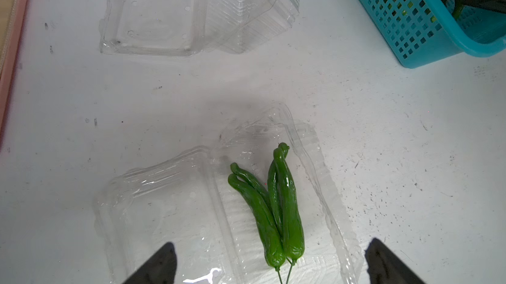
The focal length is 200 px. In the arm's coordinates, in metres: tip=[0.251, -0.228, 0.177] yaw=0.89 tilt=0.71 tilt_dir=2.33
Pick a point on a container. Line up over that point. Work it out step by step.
Container: pixel (423, 34)
Where the gripper would land: (253, 214)
Gap right in the image ≈ 0.201 m
Gap up in the image ≈ 0.196 m
Image right, in the arm's axes = (cos(yaw), sin(yaw)) = (cos(0.89), sin(0.89)) = (0.629, 0.777)
Image up, in the arm's axes = (-sin(yaw), cos(yaw)) = (-0.777, 0.629)
Move = gap right * image right + gap up * image up = 0.201 * (0.629, 0.777) + 0.196 * (-0.777, 0.629) = (-0.026, 0.279) m
New position = tip + move = (0.251, -0.228) + (-0.026, 0.279) = (0.225, 0.051) m
Distance to move = sqrt((-0.026)^2 + 0.279^2) = 0.280 m
Already lined up (within 0.02 m)? 0.280 >= 0.02, so no
